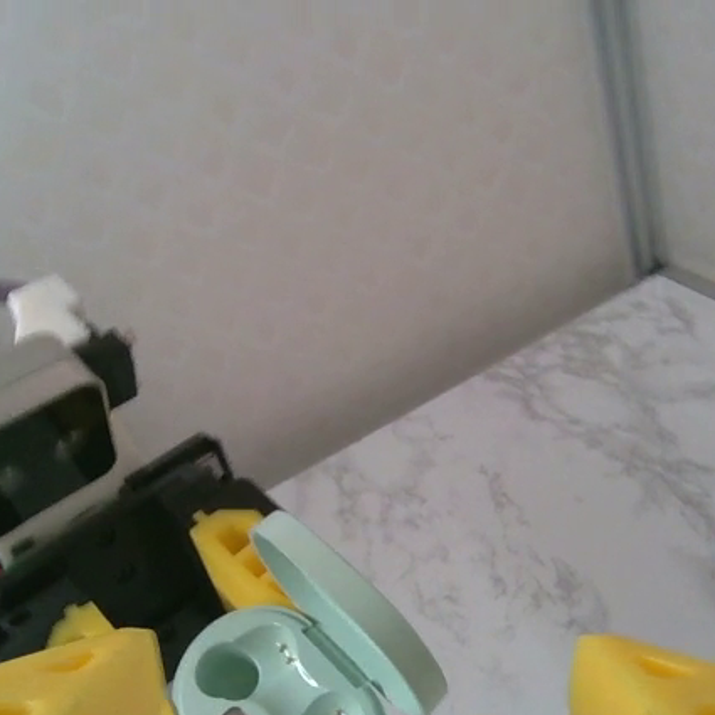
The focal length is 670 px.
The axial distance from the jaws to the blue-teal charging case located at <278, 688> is 46 mm.
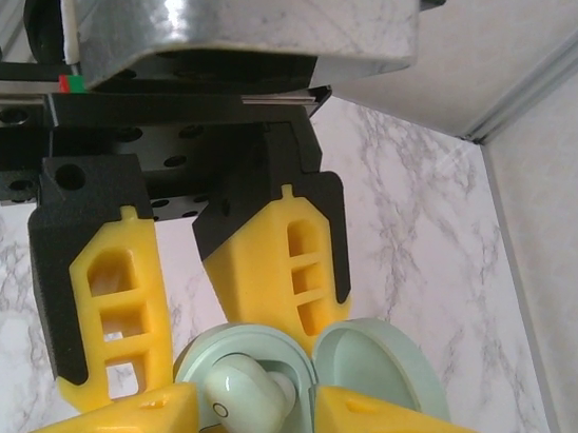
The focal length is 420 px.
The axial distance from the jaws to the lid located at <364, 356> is 10 mm.
